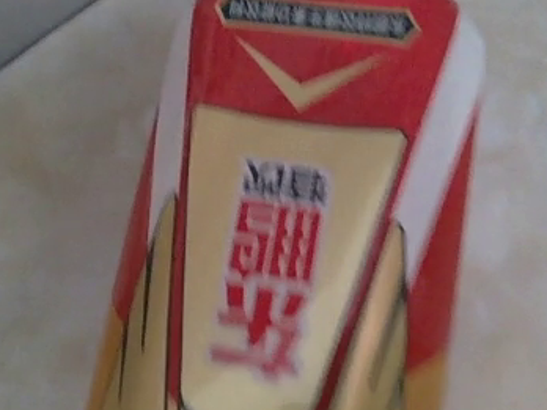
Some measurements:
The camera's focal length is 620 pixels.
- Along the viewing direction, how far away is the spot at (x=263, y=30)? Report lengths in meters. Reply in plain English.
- Relative to the camera, the spot at (x=263, y=30) sits at a depth of 0.121 meters.
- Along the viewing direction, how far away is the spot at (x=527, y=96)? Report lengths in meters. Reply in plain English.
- Relative to the camera, the spot at (x=527, y=96) sits at a depth of 0.188 meters.
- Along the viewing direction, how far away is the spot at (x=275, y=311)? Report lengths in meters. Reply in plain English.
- Relative to the camera, the spot at (x=275, y=311) sits at a depth of 0.098 meters.
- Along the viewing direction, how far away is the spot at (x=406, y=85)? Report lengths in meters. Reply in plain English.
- Relative to the camera, the spot at (x=406, y=85) sits at a depth of 0.114 meters.
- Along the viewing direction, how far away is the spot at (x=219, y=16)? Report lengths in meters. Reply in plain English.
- Relative to the camera, the spot at (x=219, y=16) sits at a depth of 0.124 meters.
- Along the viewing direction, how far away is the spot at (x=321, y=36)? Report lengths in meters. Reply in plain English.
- Relative to the camera, the spot at (x=321, y=36) sits at a depth of 0.119 meters.
